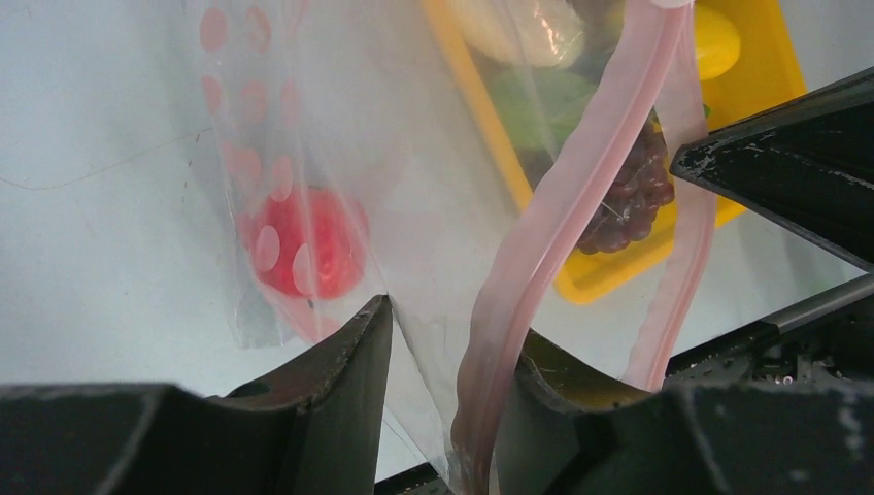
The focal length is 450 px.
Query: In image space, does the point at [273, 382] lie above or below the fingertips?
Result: below
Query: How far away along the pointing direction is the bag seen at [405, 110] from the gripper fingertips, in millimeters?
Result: 221 millimeters
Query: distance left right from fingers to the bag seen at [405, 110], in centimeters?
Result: left by 2.5 centimeters
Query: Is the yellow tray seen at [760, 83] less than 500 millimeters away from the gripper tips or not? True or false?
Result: true
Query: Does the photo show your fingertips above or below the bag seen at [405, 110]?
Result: below
